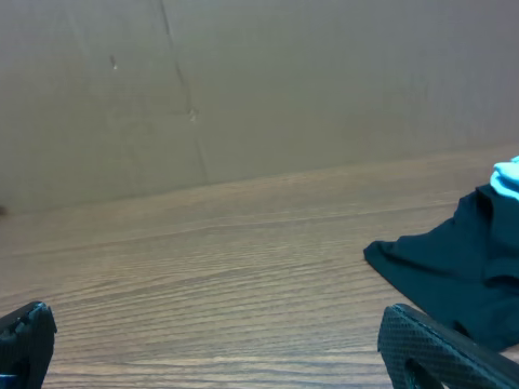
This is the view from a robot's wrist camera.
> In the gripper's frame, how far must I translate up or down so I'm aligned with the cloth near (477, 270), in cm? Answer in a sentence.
In the gripper's own frame, the vertical correction needed to align with the cloth near (477, 270) is 13.0 cm down.
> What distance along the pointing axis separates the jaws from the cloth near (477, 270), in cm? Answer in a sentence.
The along-axis distance from the fingertips to the cloth near (477, 270) works out to 19.6 cm.
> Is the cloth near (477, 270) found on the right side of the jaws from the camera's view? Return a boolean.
True
